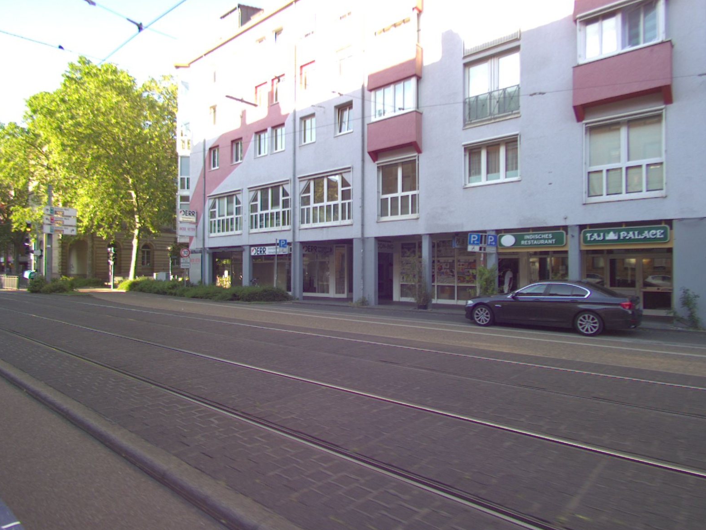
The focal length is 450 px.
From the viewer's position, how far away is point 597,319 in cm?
1241

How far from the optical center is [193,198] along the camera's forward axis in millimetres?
30423

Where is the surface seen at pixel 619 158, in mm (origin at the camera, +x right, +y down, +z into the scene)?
(8434, -3268, 14691)

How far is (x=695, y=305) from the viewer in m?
13.1

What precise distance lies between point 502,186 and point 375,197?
5800 millimetres

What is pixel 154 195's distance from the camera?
34581mm

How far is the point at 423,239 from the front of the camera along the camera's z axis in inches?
743

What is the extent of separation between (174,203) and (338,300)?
16.3 metres

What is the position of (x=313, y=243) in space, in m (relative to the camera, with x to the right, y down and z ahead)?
(-2.04, -1.08, 22.94)

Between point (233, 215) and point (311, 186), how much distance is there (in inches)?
268

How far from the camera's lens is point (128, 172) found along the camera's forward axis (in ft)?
109

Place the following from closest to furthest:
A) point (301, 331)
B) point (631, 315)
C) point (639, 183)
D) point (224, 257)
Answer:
1. point (301, 331)
2. point (631, 315)
3. point (639, 183)
4. point (224, 257)

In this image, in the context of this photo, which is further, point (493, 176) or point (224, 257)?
point (224, 257)

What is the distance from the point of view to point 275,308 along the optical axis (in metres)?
21.9

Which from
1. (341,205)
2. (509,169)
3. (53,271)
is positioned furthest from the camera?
(53,271)

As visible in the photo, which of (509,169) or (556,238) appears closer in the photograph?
(556,238)

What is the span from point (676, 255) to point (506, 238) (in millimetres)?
4991

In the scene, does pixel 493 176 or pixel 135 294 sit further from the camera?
pixel 135 294

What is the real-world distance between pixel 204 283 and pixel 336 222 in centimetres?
1216

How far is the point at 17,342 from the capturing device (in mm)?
8671

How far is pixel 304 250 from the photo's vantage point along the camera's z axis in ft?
79.8

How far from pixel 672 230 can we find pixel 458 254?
880 centimetres

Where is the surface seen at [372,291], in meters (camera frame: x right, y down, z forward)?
(0.85, 1.18, 20.51)
